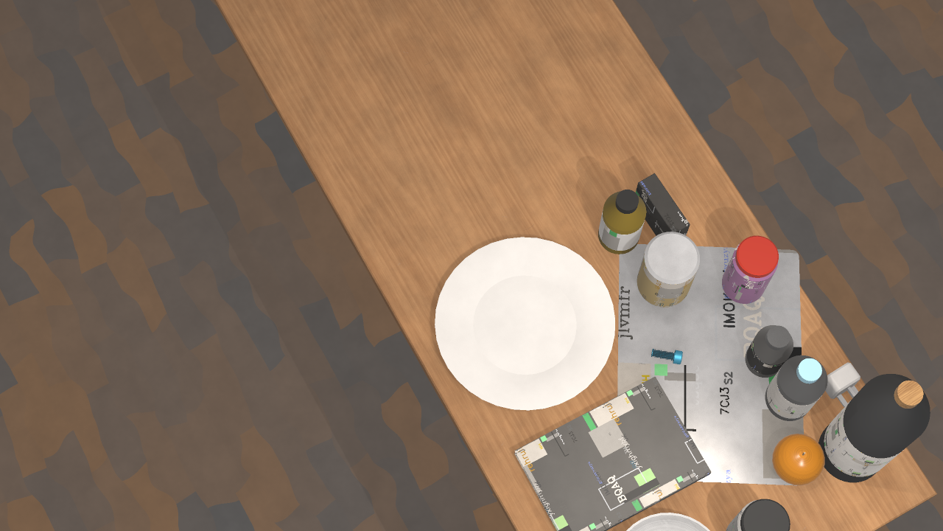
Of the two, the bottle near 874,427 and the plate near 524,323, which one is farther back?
The plate.
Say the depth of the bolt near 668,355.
Approx. 219 cm.
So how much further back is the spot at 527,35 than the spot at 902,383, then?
Approx. 49 cm.
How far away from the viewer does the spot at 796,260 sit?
Approx. 224 cm.
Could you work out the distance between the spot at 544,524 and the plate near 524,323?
Approx. 28 cm.
